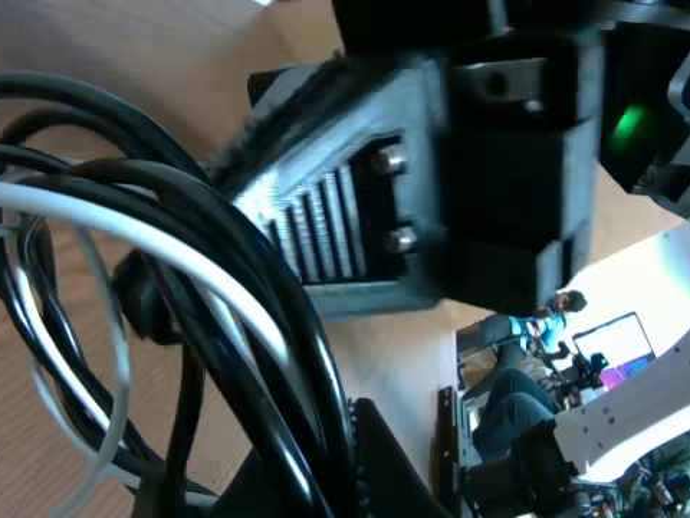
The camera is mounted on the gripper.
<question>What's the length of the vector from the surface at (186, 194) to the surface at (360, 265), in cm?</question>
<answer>5.1 centimetres</answer>
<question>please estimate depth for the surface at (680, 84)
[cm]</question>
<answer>16.9 centimetres</answer>
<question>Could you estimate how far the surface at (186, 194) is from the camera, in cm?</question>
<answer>7.3 centimetres</answer>
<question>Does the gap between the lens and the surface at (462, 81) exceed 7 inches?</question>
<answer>no</answer>
